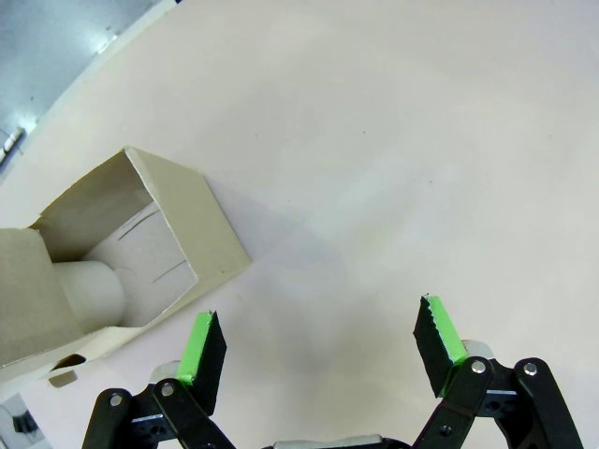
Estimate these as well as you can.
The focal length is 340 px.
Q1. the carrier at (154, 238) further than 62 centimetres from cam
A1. Nope

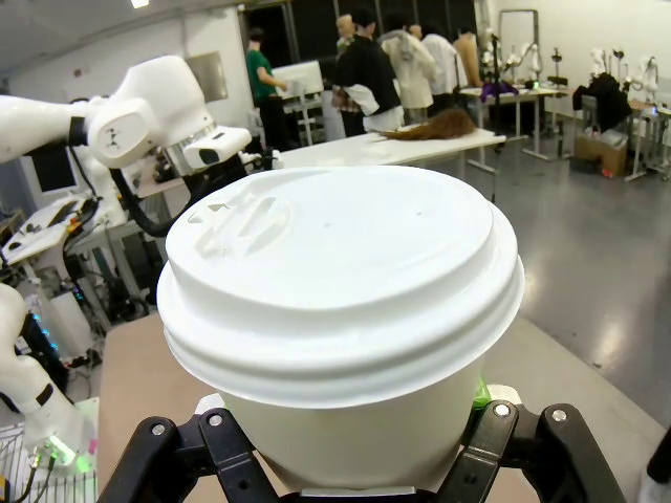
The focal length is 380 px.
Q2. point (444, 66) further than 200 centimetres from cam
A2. Yep

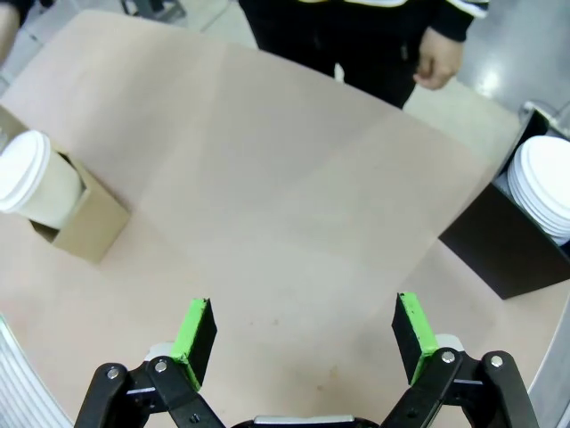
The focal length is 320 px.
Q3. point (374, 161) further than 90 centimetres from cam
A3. Nope

